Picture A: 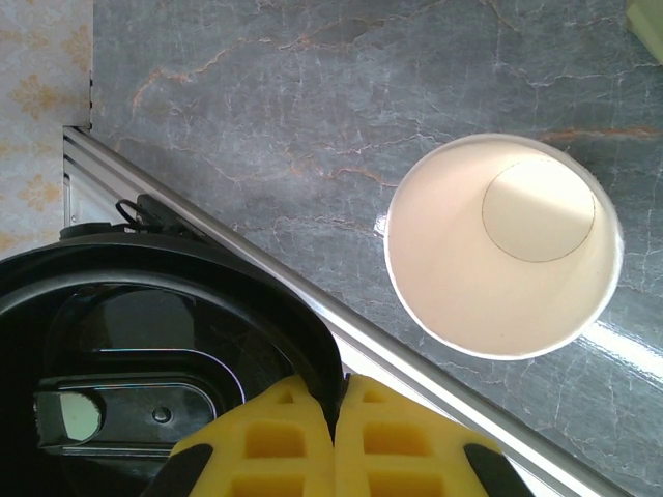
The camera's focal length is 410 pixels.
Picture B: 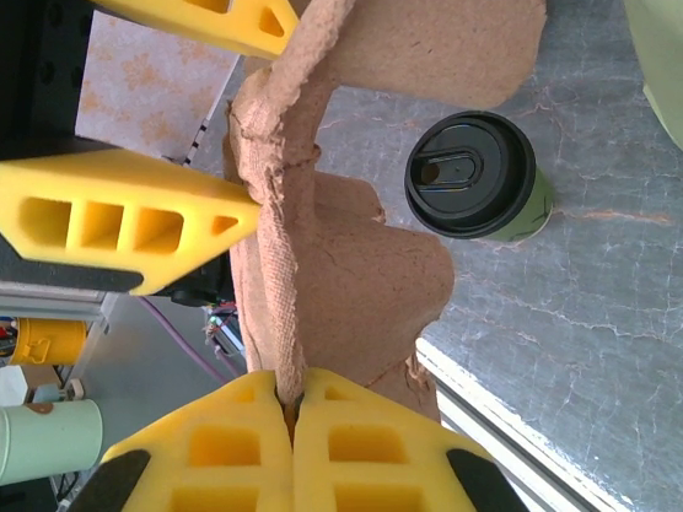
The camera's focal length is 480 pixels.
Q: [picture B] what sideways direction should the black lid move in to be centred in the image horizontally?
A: left
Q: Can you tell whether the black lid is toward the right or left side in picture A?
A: left
